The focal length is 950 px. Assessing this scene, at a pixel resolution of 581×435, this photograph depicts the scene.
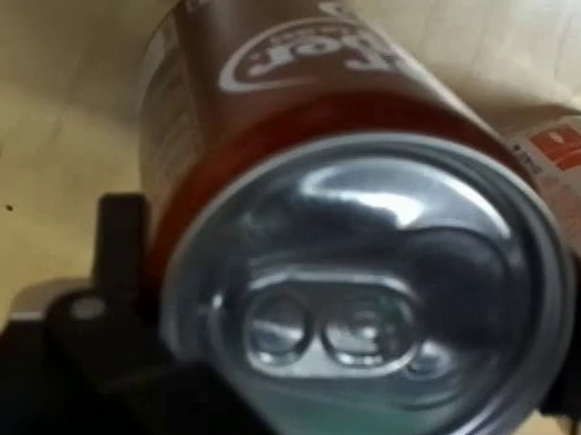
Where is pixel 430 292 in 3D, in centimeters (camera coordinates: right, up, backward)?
(1.8, -1.0, -12.9)

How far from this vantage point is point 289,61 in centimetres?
14.0

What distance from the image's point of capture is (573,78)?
0.266m

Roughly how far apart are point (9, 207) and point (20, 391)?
159mm

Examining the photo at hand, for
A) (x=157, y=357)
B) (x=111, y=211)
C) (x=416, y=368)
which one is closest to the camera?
(x=157, y=357)

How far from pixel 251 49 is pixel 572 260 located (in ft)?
0.180

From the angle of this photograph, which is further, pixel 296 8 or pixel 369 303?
pixel 296 8

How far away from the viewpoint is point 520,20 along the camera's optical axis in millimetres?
259

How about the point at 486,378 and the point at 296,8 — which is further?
the point at 296,8

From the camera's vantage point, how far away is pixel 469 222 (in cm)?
12.7

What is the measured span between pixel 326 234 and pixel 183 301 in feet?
0.066

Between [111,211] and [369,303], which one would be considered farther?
[111,211]

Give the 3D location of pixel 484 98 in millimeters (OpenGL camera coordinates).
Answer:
(51, 32, -266)

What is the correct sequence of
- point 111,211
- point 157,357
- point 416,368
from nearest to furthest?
point 157,357, point 416,368, point 111,211

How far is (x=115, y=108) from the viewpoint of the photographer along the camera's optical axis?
0.839 ft

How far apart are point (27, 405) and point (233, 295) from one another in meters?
0.029

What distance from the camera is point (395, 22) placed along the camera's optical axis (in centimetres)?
25.5

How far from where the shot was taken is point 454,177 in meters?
0.125

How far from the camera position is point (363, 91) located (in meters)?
0.127

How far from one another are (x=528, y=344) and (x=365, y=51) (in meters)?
0.047

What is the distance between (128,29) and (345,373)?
0.146 m

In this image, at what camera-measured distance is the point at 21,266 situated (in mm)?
270

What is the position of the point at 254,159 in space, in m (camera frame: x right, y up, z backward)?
(-0.005, 0.007, -0.121)
